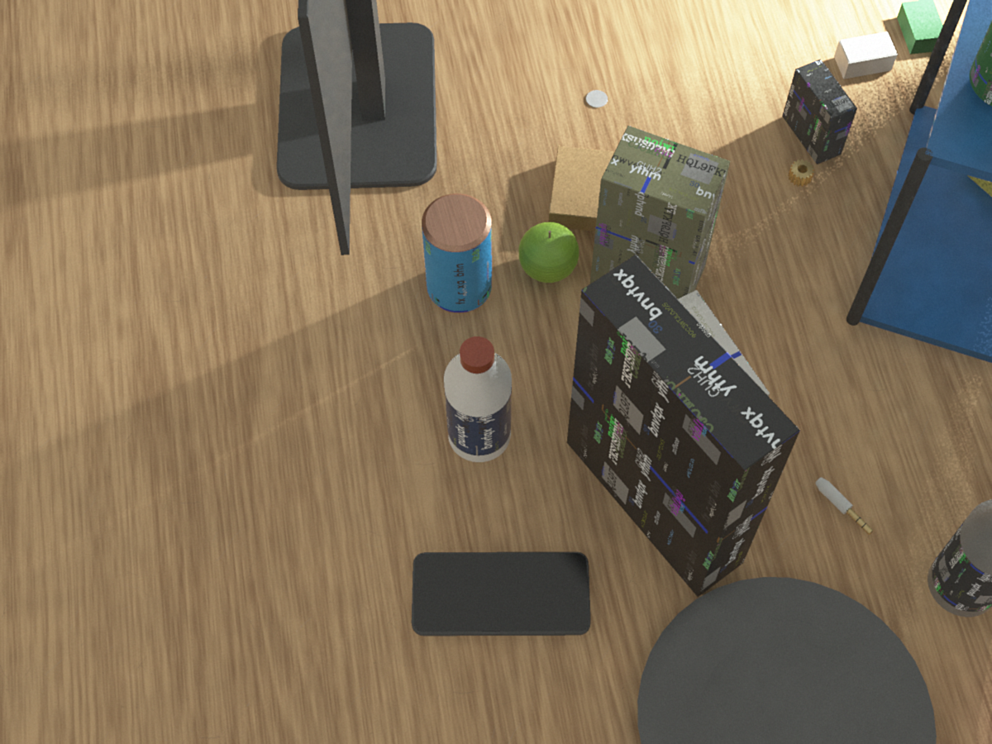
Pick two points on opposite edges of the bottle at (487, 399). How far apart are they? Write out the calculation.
Actual size ≈ 5.8 cm
Edge pixels: (445, 399), (511, 399)
Size in pixels = 511 - 445 = 66 px
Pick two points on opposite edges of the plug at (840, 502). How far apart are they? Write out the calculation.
Actual size ≈ 6.8 cm
Edge pixels: (817, 479), (871, 533)
Size in pixels = √((871 - 817)² + (533 - 479)²) = 76 px
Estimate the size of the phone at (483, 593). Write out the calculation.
Actual size ≈ 15.9 cm
Edge pixels: (412, 593), (589, 593)
Size in pixels = 589 - 412 = 177 px
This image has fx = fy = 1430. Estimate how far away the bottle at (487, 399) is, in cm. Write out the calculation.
Distance = focal length × actual size / size in pixels = 1430 × 5.8 / 66 = 125.7 cm
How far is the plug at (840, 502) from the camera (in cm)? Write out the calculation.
Distance = focal length × actual size / size in pixels = 1430 × 6.8 / 76 = 127.9 cm
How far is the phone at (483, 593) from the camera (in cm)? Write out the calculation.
Distance = focal length × actual size / size in pixels = 1430 × 15.9 / 177 = 128.5 cm
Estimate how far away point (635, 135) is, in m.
1.32
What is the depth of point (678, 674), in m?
1.26
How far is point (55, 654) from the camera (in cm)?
127.8
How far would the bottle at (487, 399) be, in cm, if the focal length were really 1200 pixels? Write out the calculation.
Distance = focal length × actual size / size in pixels = 1200 × 5.8 / 66 = 105.5 cm
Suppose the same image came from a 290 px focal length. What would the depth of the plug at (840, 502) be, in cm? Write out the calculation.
Distance = focal length × actual size / size in pixels = 290 × 6.8 / 76 = 25.9 cm
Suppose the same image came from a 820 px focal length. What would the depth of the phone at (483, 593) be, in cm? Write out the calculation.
Distance = focal length × actual size / size in pixels = 820 × 15.9 / 177 = 73.7 cm
